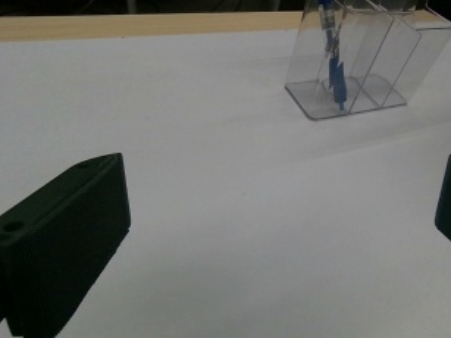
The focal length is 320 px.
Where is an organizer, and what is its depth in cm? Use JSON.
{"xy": [372, 38], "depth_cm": 25.0}
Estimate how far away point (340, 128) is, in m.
0.295
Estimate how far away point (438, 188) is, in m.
0.263
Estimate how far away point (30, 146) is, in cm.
22.3
